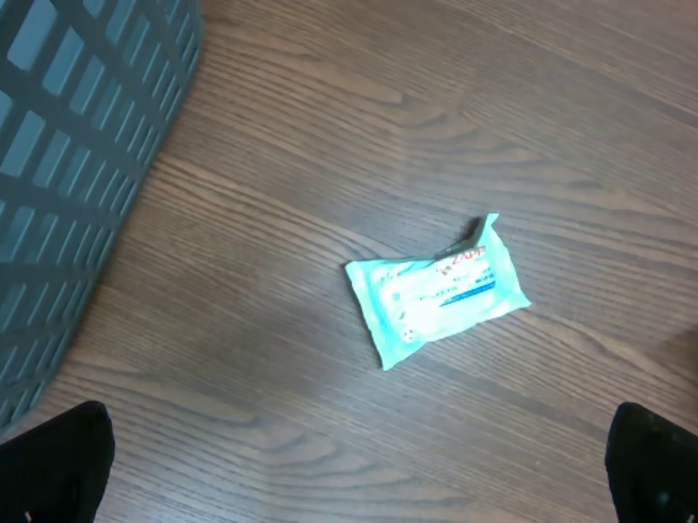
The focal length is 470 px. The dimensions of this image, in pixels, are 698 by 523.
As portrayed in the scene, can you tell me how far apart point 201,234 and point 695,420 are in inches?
17.28

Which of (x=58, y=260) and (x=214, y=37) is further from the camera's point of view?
(x=214, y=37)

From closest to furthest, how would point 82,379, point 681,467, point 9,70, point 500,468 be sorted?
point 681,467 < point 9,70 < point 82,379 < point 500,468

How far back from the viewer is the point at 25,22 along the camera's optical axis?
161mm

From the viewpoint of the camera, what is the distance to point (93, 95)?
0.225 metres

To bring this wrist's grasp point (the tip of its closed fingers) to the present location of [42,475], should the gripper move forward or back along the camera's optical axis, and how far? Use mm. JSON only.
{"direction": "back", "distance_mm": 19}

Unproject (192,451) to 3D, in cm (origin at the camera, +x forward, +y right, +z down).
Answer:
(35.8, -11.9, 14.4)

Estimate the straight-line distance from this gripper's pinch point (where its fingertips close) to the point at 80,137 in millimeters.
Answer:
212

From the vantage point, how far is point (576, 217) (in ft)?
1.292

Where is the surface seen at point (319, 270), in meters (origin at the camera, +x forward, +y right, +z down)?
(0.373, -0.023, 0.007)

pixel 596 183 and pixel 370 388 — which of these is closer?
pixel 370 388

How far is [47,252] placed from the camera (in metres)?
0.249

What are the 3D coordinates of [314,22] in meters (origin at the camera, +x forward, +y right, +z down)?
(0.384, -0.028, -0.195)

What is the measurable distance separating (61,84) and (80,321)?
21.5cm

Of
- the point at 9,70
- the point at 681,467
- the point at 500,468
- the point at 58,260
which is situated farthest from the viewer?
the point at 500,468

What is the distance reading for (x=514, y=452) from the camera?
1.246 feet

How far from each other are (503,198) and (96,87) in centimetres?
30.0

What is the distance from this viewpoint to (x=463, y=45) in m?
0.393

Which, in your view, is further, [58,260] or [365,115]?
[365,115]

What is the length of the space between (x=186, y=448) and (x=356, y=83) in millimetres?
316

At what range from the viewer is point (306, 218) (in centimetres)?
37.5

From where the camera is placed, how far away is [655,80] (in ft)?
1.333

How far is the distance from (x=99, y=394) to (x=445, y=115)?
349 mm

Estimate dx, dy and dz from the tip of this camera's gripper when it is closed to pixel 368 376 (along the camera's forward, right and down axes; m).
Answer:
(0.277, 0.016, 0.057)

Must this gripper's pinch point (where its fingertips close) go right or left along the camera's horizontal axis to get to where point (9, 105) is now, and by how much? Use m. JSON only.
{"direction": "left", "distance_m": 0.123}

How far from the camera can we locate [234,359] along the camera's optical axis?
14.35 inches

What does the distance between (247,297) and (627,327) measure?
0.315m
